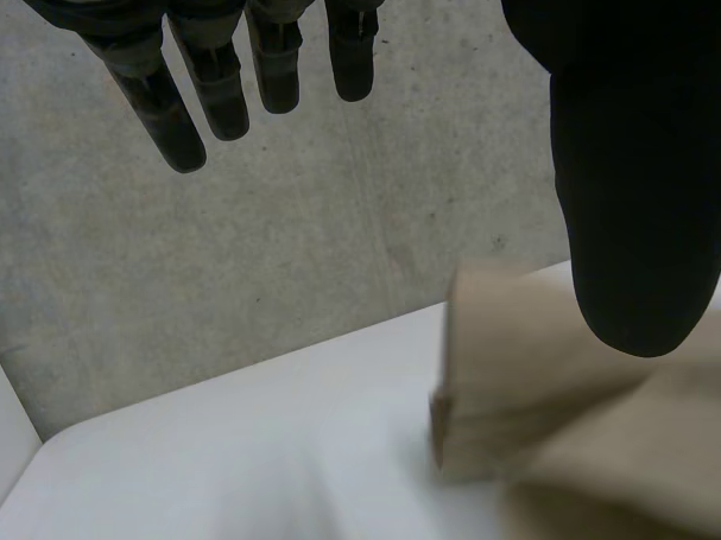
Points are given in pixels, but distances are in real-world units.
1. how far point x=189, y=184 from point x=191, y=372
Estimated: 0.288 meters.
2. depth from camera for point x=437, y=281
I'd estimate 0.803 meters.
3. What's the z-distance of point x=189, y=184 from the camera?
About 0.664 meters.
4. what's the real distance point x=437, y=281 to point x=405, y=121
Around 0.271 meters.
